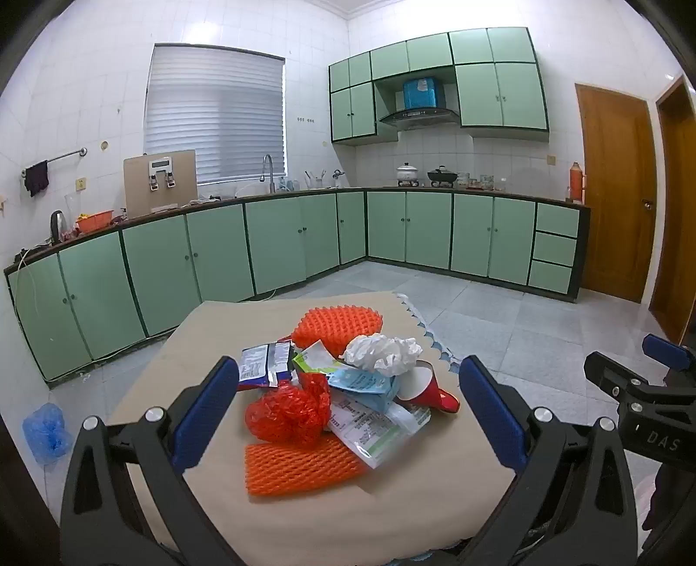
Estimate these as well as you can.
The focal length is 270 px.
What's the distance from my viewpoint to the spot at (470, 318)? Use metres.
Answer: The depth is 1.55 m.
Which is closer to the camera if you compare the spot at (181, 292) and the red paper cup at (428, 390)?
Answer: The red paper cup at (428, 390), it seems.
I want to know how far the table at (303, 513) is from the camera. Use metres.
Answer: Depth: 0.19 m.
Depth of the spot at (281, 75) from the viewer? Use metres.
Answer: About 2.07 m from the camera.
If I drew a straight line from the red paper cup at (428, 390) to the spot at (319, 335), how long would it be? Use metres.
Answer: My estimate is 0.16 m.
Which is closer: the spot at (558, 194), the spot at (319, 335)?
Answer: The spot at (319, 335), it seems.
